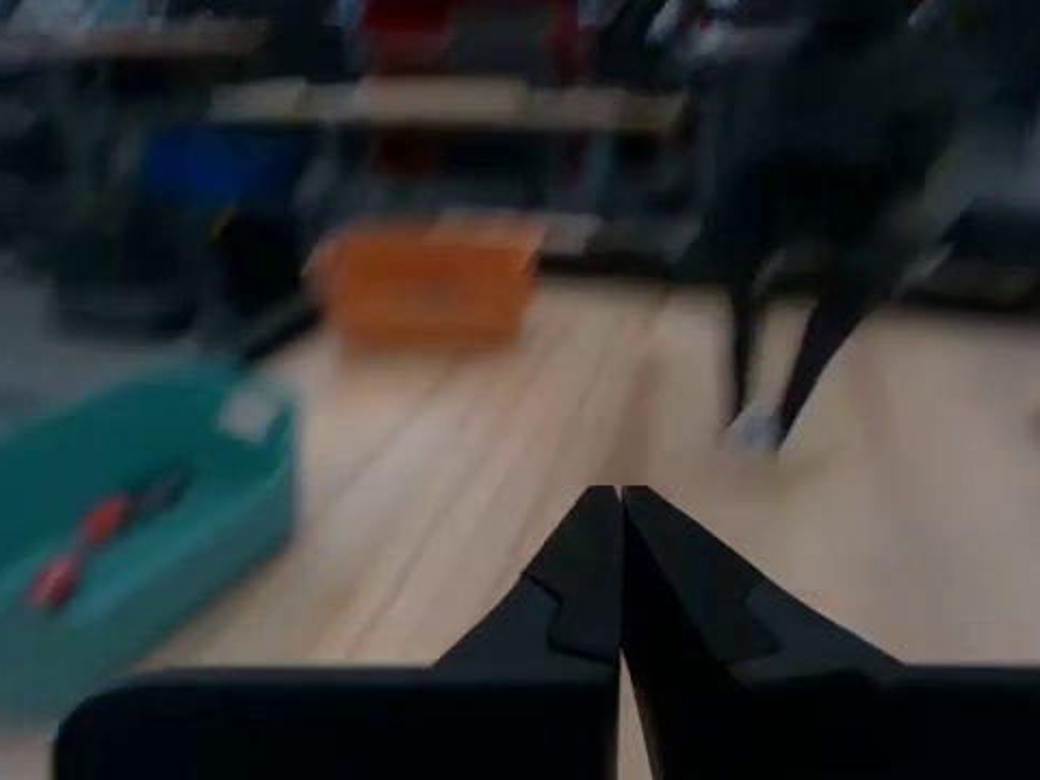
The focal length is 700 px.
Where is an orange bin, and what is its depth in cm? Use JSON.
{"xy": [469, 256], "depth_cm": 54.3}
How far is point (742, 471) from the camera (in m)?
0.357
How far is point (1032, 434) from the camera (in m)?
0.384
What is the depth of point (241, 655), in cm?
25.6
